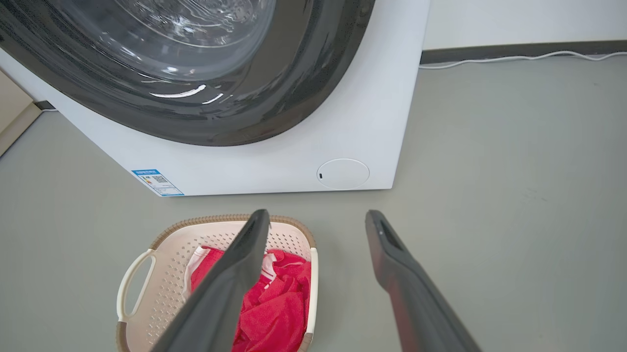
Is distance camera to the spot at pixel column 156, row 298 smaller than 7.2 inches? No.
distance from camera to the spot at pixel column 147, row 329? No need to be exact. 30 centimeters.
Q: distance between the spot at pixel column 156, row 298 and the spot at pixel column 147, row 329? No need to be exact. 4 centimeters.
